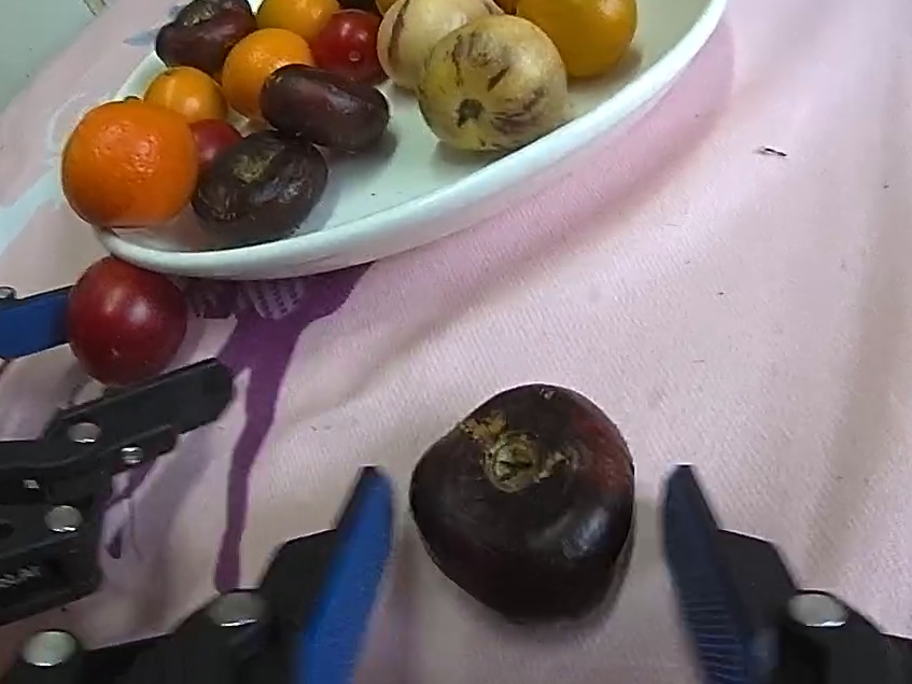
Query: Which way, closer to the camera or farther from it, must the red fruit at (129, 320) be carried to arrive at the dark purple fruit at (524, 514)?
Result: Closer
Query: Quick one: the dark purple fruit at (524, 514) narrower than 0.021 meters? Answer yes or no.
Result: No
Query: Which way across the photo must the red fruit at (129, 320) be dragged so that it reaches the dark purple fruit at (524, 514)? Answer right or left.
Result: Right
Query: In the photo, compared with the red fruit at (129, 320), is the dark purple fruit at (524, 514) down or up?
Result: Down
